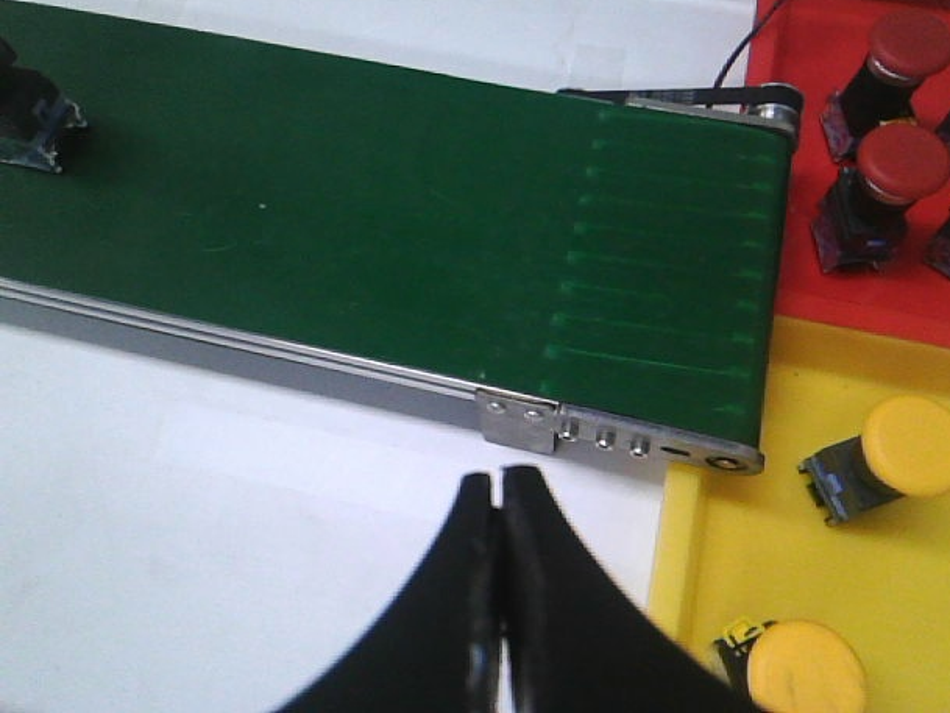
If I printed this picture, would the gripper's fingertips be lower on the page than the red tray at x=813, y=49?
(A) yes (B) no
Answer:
(A) yes
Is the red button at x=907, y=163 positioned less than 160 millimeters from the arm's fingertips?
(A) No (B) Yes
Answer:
(A) No
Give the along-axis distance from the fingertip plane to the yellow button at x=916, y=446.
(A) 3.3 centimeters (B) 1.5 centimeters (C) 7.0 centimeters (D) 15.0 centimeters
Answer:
(D) 15.0 centimeters
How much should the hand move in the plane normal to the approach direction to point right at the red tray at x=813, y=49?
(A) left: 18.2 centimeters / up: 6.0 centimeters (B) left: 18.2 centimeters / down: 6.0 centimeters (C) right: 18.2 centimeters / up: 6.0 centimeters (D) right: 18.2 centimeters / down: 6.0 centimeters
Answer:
(C) right: 18.2 centimeters / up: 6.0 centimeters
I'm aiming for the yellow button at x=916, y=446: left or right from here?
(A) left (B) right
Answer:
(B) right
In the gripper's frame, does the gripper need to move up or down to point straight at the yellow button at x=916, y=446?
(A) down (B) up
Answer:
(A) down
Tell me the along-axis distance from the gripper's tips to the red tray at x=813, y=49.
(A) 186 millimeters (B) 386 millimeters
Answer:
(B) 386 millimeters
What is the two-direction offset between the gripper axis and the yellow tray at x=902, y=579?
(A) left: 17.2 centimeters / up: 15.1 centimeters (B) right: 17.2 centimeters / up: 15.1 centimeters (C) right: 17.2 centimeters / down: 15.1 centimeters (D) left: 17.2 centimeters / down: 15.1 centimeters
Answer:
(C) right: 17.2 centimeters / down: 15.1 centimeters
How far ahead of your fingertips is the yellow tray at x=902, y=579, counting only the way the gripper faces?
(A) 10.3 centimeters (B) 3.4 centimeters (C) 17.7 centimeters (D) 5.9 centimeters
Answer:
(C) 17.7 centimeters
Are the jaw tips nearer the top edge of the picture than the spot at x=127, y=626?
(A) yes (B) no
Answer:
(A) yes
